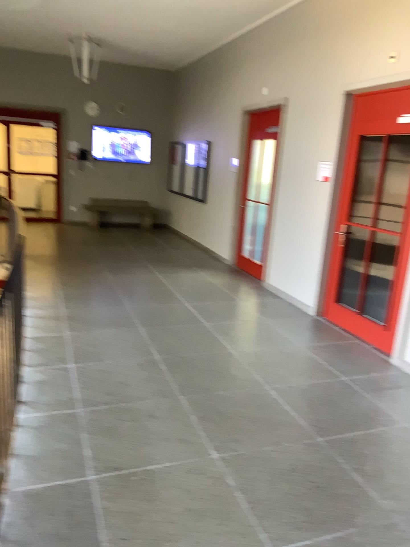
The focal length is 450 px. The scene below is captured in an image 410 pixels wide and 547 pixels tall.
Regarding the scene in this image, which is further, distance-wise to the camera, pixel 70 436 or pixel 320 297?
pixel 320 297

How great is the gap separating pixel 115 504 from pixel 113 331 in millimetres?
2161

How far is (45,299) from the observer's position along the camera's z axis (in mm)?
4828

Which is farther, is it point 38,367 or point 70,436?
point 38,367

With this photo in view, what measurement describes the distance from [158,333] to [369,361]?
191cm

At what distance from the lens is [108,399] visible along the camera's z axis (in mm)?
3047

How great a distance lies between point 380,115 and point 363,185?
0.65m

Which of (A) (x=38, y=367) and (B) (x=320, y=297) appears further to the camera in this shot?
(B) (x=320, y=297)

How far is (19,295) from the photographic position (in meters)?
3.32

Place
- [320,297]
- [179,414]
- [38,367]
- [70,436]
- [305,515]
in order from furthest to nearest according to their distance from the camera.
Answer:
1. [320,297]
2. [38,367]
3. [179,414]
4. [70,436]
5. [305,515]

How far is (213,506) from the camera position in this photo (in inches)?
86.4

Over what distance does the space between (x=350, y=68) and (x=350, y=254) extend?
1813 mm

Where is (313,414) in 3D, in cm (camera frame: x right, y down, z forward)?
(74, 100, 308)

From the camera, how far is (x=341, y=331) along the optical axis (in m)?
4.64

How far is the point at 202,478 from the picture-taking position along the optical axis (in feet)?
7.78

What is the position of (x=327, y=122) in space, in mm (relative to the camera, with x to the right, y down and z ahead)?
(1308, -1555, 4848)

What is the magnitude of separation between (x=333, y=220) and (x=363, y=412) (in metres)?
2.24

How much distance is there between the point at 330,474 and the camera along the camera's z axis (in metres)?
2.49

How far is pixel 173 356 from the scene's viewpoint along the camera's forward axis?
379 centimetres

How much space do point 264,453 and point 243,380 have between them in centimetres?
88

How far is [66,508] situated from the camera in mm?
2105

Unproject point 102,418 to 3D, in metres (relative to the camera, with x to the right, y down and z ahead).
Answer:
(-0.63, 0.94, 2.82)

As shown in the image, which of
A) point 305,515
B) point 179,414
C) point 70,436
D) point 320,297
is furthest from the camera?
point 320,297
